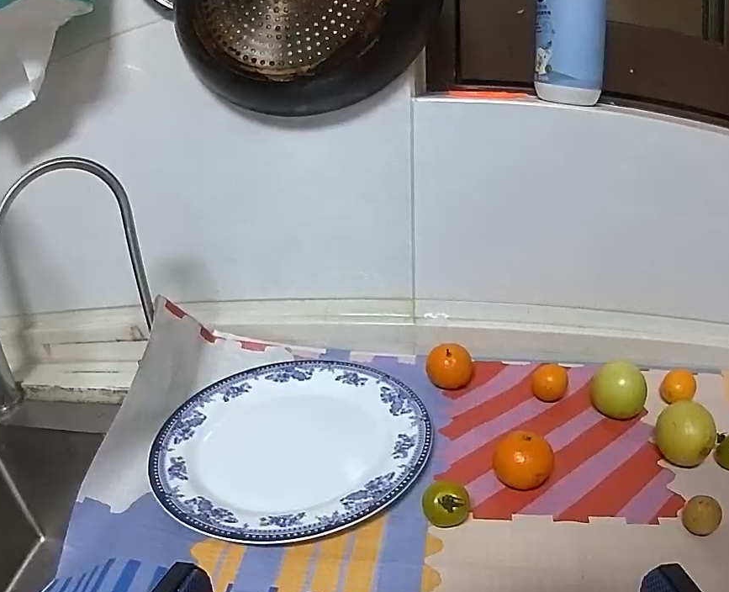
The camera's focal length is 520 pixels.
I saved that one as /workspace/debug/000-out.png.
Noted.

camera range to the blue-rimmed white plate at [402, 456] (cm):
35.4
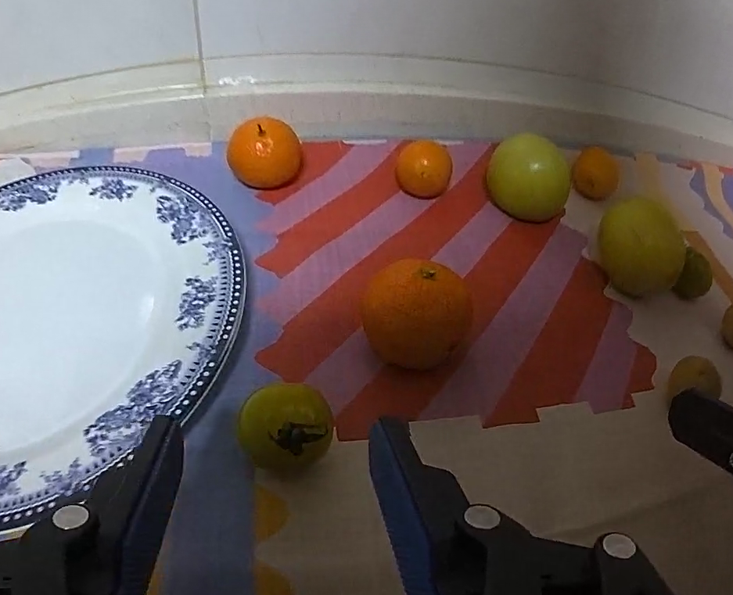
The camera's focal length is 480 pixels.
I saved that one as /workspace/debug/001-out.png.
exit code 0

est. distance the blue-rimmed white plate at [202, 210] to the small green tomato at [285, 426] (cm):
13.2
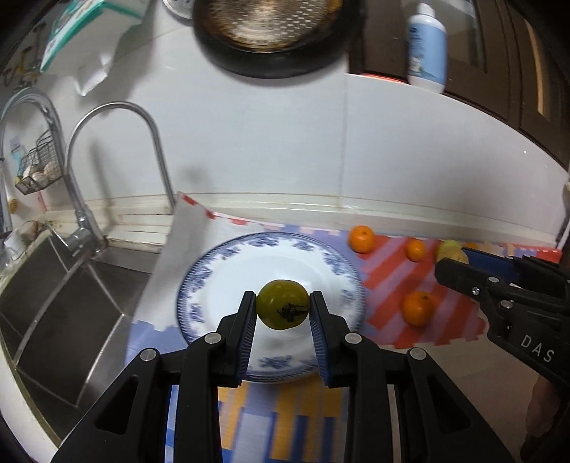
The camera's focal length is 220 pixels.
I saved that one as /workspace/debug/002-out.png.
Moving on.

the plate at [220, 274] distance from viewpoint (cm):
27.7
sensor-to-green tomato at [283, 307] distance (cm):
10.9
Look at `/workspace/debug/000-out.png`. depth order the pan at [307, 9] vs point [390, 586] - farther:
pan at [307, 9]
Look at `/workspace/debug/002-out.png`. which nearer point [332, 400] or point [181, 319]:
point [332, 400]
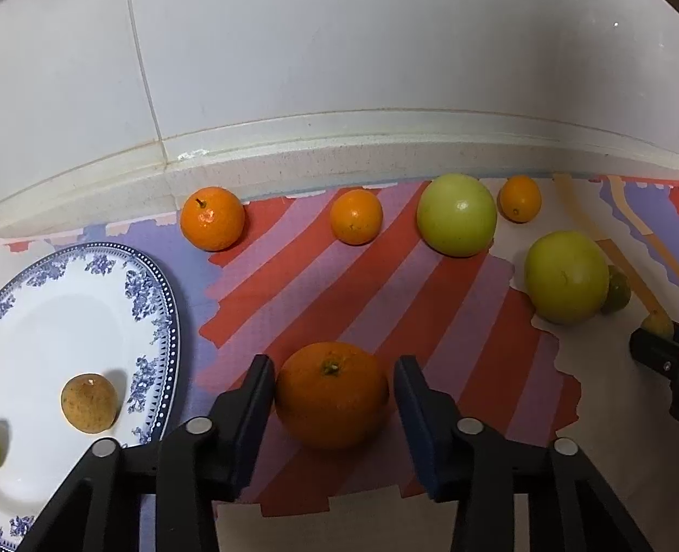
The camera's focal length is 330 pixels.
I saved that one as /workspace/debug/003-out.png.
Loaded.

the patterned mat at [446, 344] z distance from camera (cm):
15.3
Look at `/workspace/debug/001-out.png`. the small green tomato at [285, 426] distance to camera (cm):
13.5
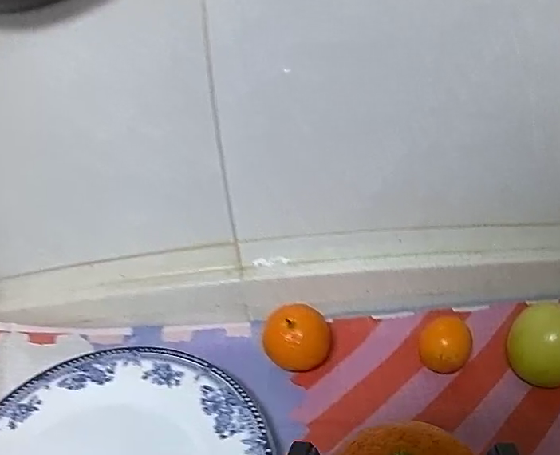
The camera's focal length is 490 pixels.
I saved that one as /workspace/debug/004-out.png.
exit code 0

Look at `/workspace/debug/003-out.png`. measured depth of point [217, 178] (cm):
21.1
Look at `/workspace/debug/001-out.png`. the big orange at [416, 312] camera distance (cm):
16.7
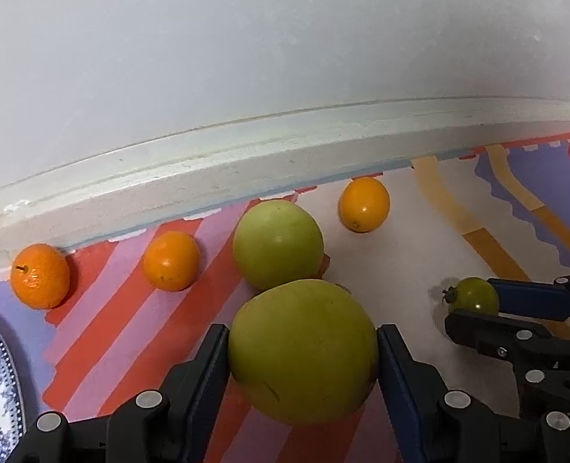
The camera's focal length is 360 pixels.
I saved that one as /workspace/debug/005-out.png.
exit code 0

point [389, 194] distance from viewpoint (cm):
25.1
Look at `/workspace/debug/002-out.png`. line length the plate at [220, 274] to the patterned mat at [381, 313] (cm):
20.6
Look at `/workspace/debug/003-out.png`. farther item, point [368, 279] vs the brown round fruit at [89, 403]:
point [368, 279]
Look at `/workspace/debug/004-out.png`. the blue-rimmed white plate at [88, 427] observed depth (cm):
26.9
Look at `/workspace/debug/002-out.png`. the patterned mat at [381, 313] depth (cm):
22.6
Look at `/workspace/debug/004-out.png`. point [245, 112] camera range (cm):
28.2
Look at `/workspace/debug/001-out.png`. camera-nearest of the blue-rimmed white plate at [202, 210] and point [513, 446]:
point [513, 446]
